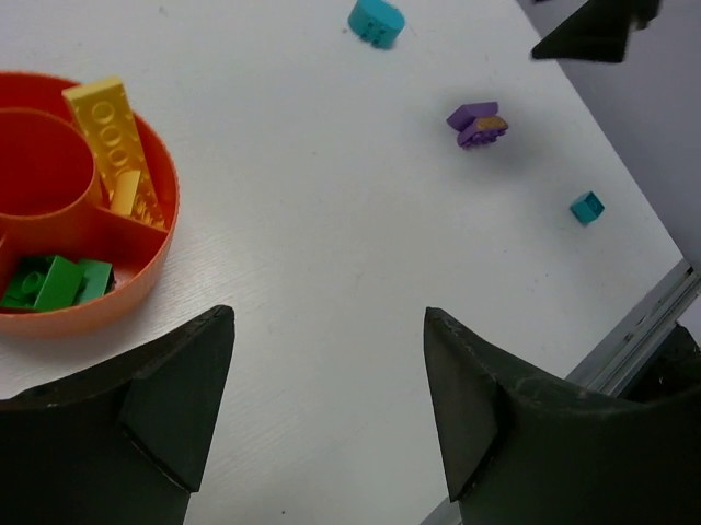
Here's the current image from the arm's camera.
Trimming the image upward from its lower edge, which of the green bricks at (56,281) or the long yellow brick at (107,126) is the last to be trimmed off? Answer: The long yellow brick
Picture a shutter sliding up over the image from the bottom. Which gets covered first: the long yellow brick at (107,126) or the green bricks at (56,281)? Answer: The green bricks
